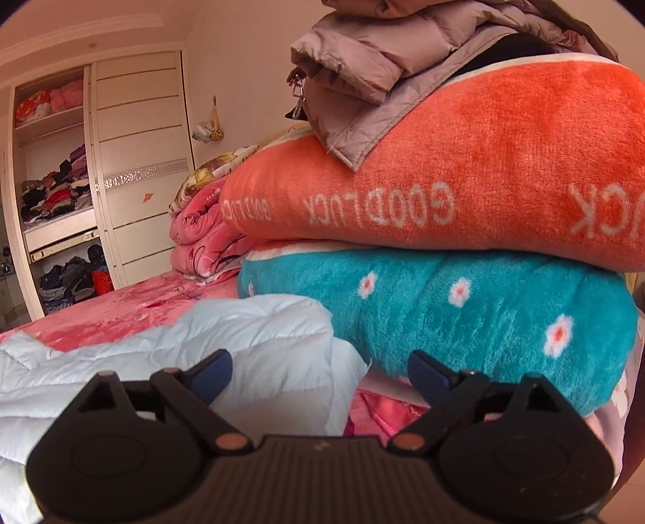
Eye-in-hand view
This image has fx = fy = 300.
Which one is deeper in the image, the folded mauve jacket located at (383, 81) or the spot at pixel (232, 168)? The spot at pixel (232, 168).
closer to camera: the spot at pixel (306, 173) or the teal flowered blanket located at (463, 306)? The teal flowered blanket located at (463, 306).
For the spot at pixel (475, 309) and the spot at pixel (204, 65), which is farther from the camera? The spot at pixel (204, 65).
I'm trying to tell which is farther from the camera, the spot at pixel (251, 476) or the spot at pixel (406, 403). The spot at pixel (406, 403).
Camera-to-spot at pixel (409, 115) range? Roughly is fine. 22 cm.
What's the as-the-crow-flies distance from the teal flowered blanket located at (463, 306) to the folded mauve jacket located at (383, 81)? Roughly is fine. 20 cm.
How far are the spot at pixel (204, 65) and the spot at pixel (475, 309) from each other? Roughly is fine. 228 cm.
